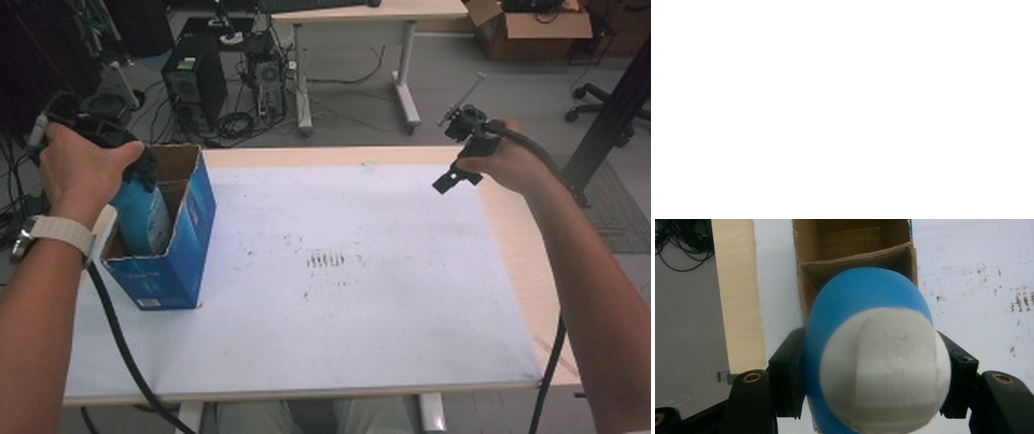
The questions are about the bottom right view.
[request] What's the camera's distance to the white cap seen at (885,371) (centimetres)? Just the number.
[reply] 5.7
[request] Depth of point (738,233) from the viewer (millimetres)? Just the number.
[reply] 342
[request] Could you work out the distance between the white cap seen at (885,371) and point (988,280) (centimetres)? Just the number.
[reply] 34.5
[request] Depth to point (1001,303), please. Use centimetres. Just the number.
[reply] 30.8
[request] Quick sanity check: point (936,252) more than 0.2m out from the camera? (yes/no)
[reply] Yes
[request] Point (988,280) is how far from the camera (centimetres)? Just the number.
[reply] 30.8
